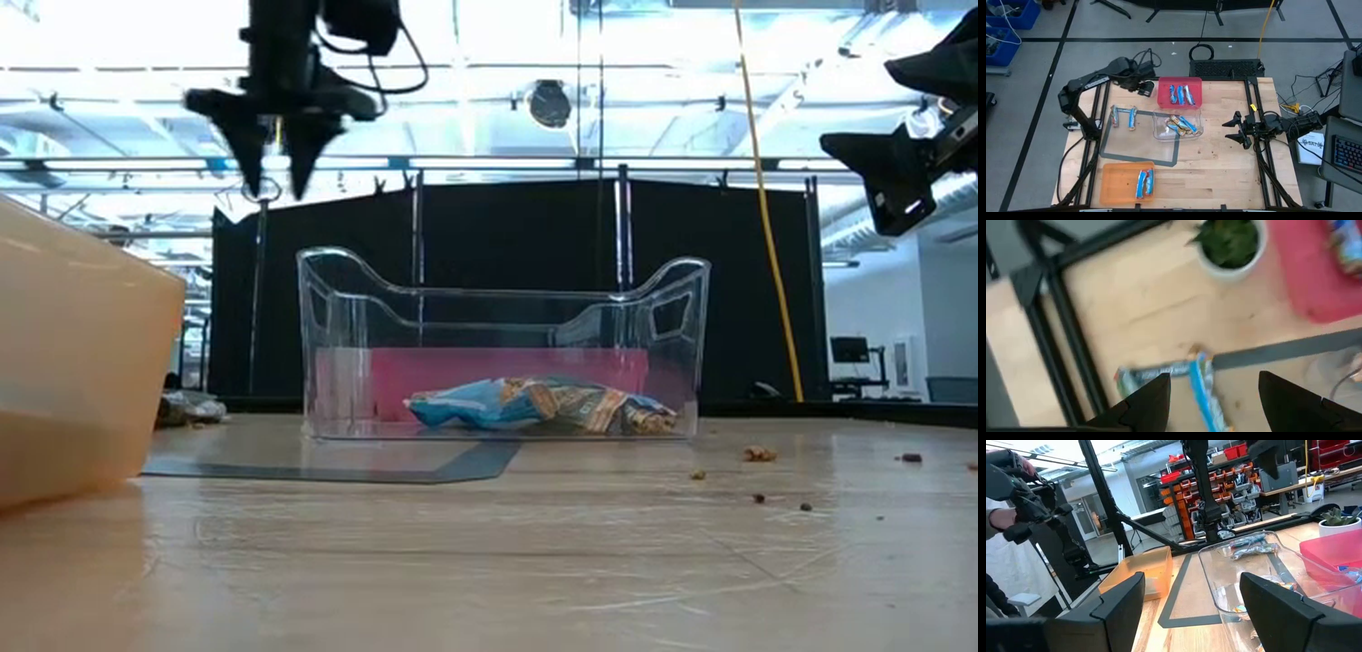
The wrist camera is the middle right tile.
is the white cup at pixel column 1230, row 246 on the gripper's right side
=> yes
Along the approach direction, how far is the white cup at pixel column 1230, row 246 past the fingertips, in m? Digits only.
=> 0.136
